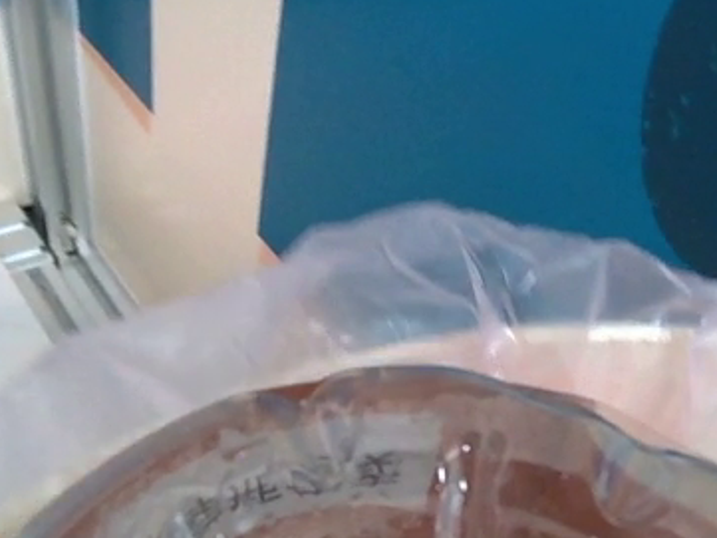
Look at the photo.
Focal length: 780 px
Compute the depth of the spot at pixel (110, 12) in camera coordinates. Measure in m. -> 0.442 metres
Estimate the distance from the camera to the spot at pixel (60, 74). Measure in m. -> 0.509 metres
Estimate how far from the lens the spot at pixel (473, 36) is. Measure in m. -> 0.227 metres
